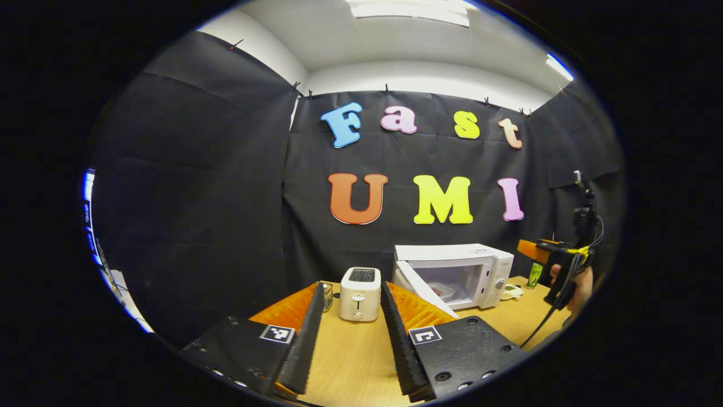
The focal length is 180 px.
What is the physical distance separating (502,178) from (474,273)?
70.8 cm

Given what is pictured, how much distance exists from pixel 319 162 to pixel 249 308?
934mm

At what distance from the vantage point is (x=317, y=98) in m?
1.002

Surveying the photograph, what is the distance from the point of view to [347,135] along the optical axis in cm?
97.0

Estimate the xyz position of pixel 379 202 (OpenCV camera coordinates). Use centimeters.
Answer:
(10.2, -2.5, 90.1)

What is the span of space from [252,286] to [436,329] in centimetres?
86.6

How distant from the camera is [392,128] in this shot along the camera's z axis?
96.3 centimetres

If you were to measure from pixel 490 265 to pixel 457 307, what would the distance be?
0.200 meters

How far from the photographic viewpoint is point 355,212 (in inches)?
35.20

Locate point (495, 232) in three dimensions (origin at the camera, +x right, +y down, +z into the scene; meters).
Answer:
(0.743, 0.158, 0.774)

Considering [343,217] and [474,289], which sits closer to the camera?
[474,289]

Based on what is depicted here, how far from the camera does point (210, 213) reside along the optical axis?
0.532 m

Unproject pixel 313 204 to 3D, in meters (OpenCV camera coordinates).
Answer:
(-0.234, -0.013, 0.901)

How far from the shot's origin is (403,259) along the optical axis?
0.478 meters

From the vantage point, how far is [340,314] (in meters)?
0.456

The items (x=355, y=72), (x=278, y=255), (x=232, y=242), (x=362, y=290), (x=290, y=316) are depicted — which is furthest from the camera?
(x=355, y=72)

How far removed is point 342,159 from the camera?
0.946 meters

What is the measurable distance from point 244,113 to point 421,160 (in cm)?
97.1

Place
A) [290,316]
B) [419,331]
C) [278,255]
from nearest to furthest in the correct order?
[419,331] < [290,316] < [278,255]

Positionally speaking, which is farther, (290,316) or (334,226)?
(334,226)

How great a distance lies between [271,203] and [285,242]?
0.788 feet

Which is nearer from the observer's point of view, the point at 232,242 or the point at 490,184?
the point at 232,242

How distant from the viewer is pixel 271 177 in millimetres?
812
